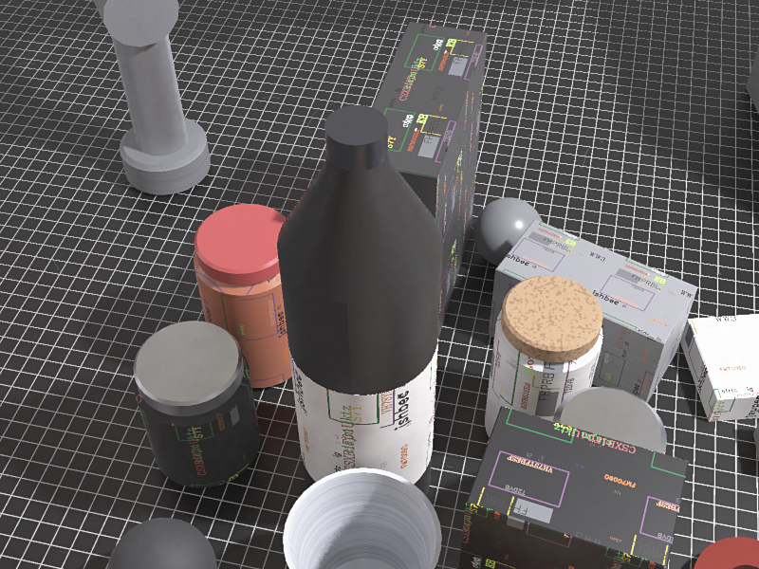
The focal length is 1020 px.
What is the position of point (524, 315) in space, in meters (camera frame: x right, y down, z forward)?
(0.090, 0.019, 0.640)

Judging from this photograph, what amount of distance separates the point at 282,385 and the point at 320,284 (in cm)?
26.8

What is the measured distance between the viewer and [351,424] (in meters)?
0.591

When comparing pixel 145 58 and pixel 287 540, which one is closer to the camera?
pixel 287 540

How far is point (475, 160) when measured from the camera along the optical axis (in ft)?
2.664

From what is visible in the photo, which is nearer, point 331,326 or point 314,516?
point 331,326

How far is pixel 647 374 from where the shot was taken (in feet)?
2.370

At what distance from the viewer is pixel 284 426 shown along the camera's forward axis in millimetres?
742

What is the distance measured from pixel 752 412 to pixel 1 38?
824mm

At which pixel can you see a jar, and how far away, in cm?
[196,403], 63.6 cm

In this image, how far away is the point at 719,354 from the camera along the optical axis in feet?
2.452

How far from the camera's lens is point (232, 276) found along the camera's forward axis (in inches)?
26.47

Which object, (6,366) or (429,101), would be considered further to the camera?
(6,366)

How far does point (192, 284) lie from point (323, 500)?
281 millimetres

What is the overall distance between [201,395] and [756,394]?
0.387m

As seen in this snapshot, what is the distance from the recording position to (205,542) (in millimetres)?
627

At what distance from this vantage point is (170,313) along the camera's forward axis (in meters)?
0.816

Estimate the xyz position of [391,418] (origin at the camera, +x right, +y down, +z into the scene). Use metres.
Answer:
(0.007, 0.078, 0.592)
